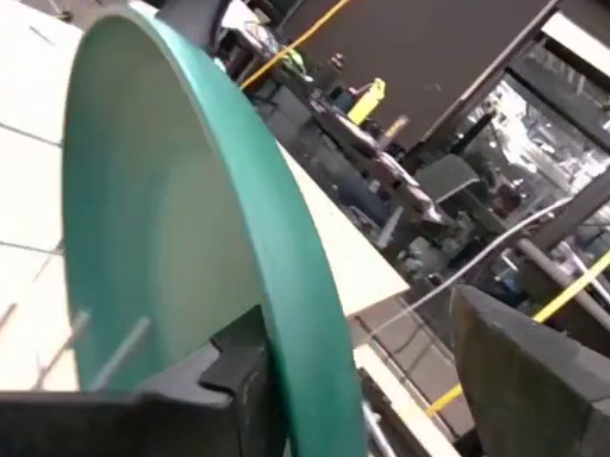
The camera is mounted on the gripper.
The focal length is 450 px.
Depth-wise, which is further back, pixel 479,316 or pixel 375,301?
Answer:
It would be pixel 375,301.
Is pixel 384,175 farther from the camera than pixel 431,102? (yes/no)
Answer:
No
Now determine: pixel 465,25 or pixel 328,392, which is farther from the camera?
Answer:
Pixel 465,25 is deeper.
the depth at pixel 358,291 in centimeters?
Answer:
Pixel 358,291 sits about 82.4 centimeters away.
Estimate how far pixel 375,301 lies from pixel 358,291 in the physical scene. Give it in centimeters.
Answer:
Somewhere around 4.4 centimeters.
